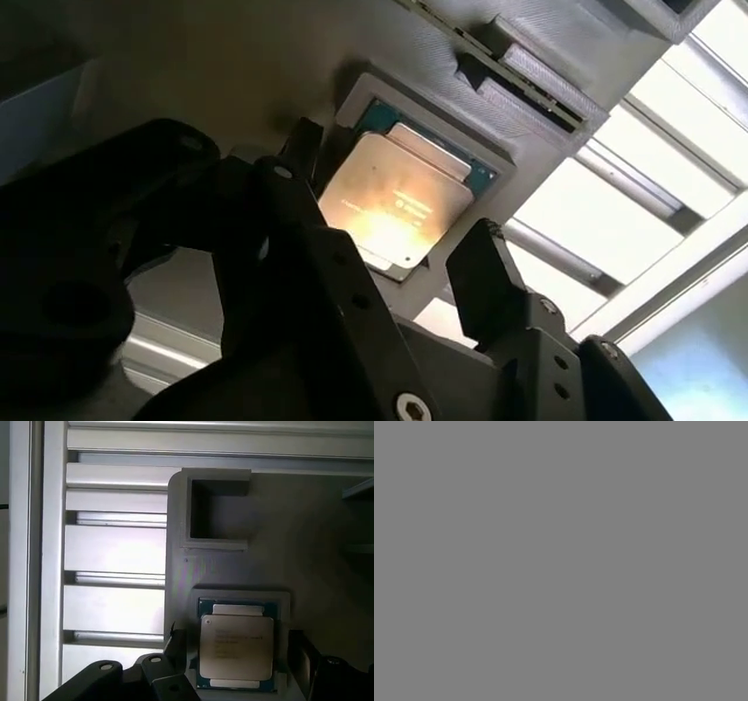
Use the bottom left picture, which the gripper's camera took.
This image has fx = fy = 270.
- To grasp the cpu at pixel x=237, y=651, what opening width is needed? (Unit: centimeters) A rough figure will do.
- Around 4 cm, I'd say.
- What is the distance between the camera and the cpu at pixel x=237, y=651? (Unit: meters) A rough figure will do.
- It's 0.15 m away.
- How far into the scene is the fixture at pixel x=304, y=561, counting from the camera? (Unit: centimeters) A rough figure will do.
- About 16 cm from the camera.
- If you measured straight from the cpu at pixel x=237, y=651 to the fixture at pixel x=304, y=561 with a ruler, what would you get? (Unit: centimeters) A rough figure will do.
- About 7 cm apart.
